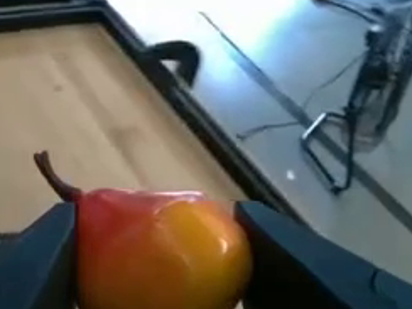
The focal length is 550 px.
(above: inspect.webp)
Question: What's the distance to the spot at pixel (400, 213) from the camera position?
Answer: Maybe 2.06 metres.

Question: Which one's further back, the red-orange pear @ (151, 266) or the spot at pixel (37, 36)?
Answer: I think the spot at pixel (37, 36).

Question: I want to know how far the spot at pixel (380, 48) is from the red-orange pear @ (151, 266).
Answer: About 1.92 metres.

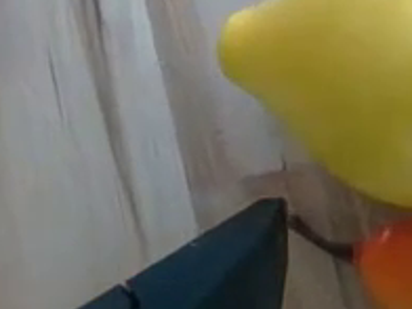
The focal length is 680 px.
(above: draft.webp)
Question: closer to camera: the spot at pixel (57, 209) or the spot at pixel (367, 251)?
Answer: I'd say the spot at pixel (367, 251).

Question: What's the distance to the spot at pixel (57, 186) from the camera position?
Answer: The camera is 0.14 metres from the spot at pixel (57, 186).

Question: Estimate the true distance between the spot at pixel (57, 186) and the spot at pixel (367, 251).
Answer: Somewhere around 0.06 metres.

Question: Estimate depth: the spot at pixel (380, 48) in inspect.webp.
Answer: 1.89 metres.

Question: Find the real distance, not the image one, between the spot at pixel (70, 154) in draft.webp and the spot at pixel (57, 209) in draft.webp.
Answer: Straight line: 0.01 metres.

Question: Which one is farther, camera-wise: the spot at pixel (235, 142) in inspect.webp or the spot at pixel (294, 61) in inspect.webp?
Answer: the spot at pixel (294, 61) in inspect.webp

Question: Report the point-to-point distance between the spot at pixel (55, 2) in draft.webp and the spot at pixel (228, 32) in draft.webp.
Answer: That's roughly 0.04 metres.

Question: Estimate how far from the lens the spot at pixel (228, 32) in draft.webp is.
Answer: About 0.11 metres from the camera.

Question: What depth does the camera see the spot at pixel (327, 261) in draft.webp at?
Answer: 0.13 metres from the camera.

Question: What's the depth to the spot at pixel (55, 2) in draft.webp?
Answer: Depth: 0.14 metres.

